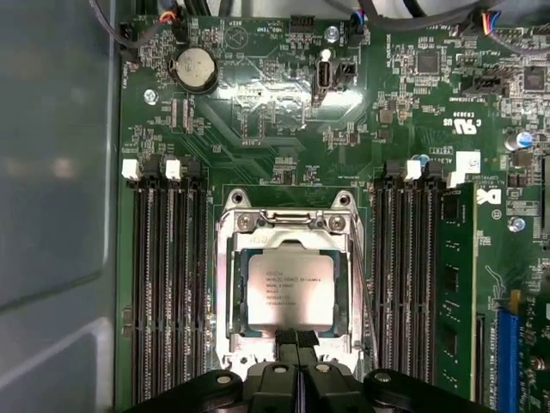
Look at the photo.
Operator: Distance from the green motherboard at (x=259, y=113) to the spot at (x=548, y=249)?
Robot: 7 in
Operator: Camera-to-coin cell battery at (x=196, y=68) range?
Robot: 7 in
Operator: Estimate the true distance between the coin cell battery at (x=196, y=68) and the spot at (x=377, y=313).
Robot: 6 in
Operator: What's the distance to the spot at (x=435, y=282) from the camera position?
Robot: 7 in
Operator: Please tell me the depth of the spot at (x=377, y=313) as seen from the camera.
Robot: 7 in
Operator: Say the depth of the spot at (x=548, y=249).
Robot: 7 in
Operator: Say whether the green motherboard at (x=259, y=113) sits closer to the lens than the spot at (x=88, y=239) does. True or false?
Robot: false
